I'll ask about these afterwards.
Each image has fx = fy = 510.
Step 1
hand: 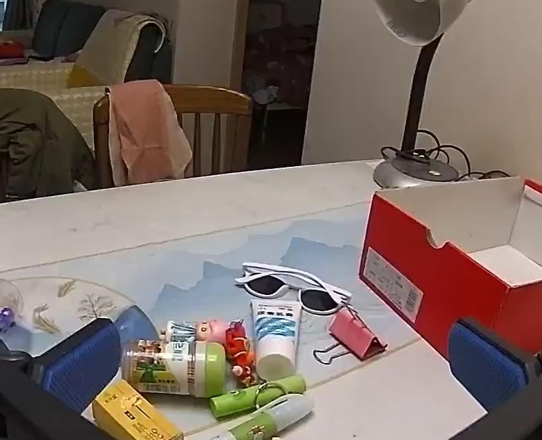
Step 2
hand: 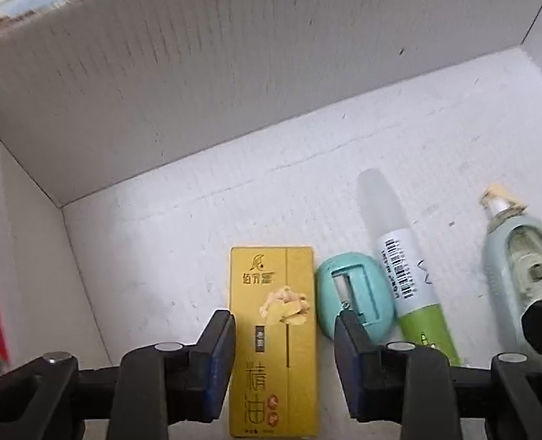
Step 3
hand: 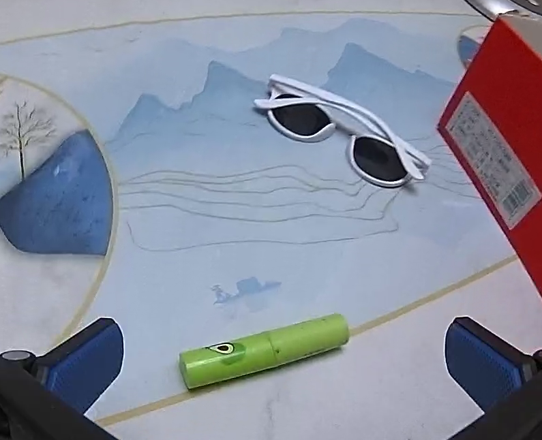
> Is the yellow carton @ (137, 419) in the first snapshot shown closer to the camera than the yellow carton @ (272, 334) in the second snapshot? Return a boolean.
False
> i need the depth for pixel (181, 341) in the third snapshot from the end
Around 44.8 centimetres
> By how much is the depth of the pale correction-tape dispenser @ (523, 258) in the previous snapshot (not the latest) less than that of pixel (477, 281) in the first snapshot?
22.5 centimetres
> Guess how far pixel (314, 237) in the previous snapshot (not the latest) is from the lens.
Around 23.0 centimetres
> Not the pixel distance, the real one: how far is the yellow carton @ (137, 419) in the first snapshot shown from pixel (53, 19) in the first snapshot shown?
Around 413.0 centimetres
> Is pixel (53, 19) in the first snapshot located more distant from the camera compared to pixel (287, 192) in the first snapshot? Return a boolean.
True
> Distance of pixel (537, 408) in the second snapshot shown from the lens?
Around 7.4 centimetres
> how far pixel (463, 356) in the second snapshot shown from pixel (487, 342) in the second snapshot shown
Around 1.3 centimetres
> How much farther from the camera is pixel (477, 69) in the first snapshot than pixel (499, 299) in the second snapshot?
80.2 centimetres
